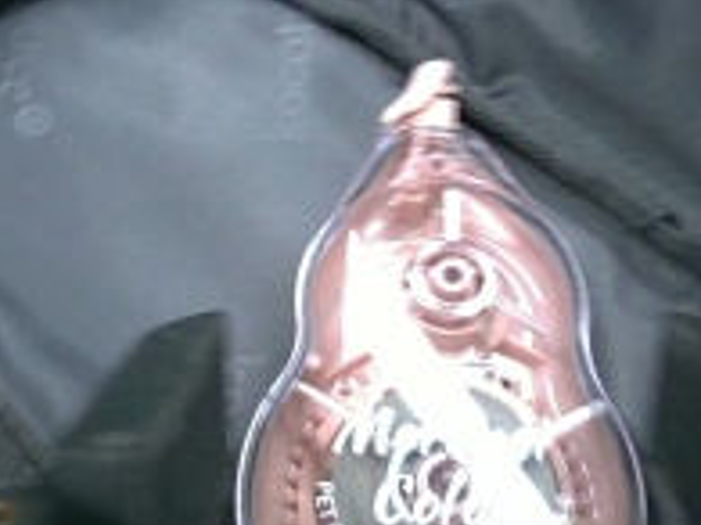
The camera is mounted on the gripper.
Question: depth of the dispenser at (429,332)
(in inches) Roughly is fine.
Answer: 4 inches

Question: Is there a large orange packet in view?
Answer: no

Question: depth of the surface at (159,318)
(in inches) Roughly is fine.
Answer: 5 inches

